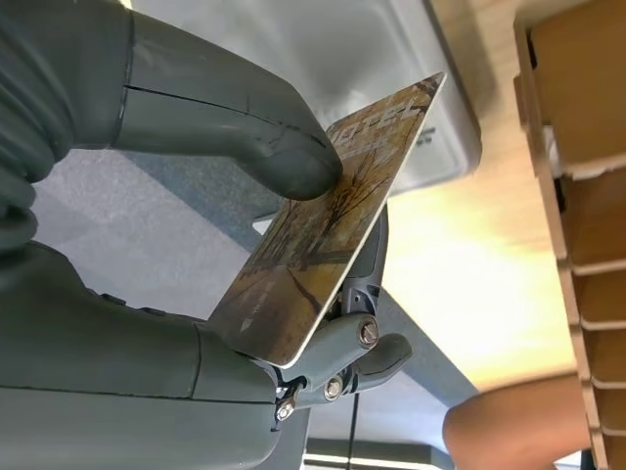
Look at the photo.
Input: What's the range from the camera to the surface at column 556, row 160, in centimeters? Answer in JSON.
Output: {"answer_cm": 12.2}
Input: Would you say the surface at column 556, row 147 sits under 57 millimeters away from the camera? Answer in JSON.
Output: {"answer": false}
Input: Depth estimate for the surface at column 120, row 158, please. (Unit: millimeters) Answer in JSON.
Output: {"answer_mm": 1574}
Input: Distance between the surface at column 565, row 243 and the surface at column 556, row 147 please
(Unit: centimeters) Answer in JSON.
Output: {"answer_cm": 2.9}
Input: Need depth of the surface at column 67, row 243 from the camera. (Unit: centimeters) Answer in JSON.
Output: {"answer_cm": 219.1}
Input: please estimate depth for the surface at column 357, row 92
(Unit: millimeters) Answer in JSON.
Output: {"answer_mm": 154}
